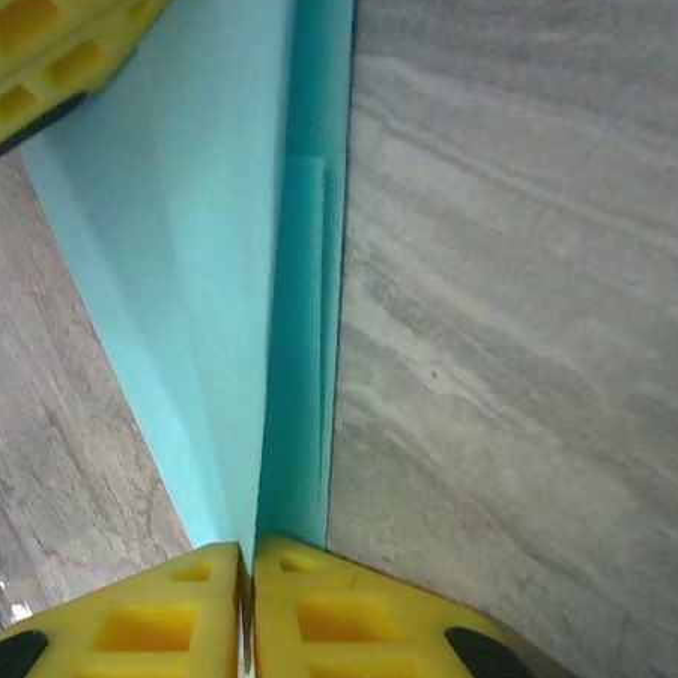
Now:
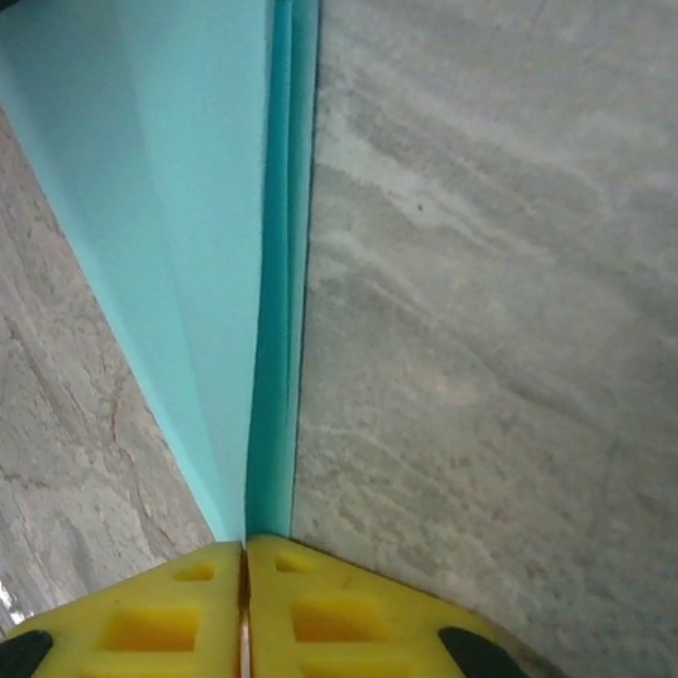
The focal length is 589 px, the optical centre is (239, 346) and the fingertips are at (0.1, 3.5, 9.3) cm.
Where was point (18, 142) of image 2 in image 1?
[57, 251]
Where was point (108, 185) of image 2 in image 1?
[143, 306]
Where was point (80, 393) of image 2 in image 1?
[117, 486]
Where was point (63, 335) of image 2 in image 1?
[100, 431]
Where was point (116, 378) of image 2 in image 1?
[151, 478]
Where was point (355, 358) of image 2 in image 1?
[378, 499]
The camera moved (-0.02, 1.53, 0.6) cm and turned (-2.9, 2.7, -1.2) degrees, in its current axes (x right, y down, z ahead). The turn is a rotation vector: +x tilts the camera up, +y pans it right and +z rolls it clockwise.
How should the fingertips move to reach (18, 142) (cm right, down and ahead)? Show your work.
Same point in image 1: (57, 251)
Lens distortion: small
Corrected for the turn = (57, 251) rotated by (2.9, -2.7, 1.2) degrees = (27, 214)
Disparity in y = 214 - 142 = 72 px
Pixels from centre = 214 - 346 = -132 px
Depth = (focal length · move down - pixels from centre · move ahead) / disparity = (589 · 1.53 - (-132) · 0.6) / 72 = (901.17 - (-79.2)) / 72 = 980.37 / 72 = 13.6 cm
Right of the camera = (x - centre x) · depth / focal length = (18 - 239) · 13.6 / 589 = -5.1 cm
Down from the camera = (y - centre y) · depth / focal length = (142 - 346) · 13.6 / 589 = -4.7 cm
From the fingertips = (right, down, depth) - fingertips = (-5.1, -4.7, 13.6) - (0.1, 3.5, 9.3) = (-5.2, -8.2, 4.3) cm
Would closing now pinch that exact spot? no
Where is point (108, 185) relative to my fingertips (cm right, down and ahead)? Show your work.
Same point in image 1: (143, 306)
Lens distortion: small
Corrected for the turn = (143, 306) rotated by (2.9, -2.7, 1.2) degrees = (115, 273)
Disparity in y = 273 - 185 = 88 px
Pixels from centre = 273 - 346 = -73 px
Depth = (focal length · move down - pixels from centre · move ahead) / disparity = (589 · 1.53 - (-73) · 0.6) / 88 = (901.17 - (-43.8)) / 88 = 944.97 / 88 = 10.7 cm
Right of the camera = (x - centre x) · depth / focal length = (108 - 239) · 10.7 / 589 = -2.4 cm
Down from the camera = (y - centre y) · depth / focal length = (185 - 346) · 10.7 / 589 = -2.9 cm
From the fingertips = (right, down, depth) - fingertips = (-2.4, -2.9, 10.7) - (0.1, 3.5, 9.3) = (-2.5, -6.4, 1.4) cm
Would closing now pinch that exact spot? no
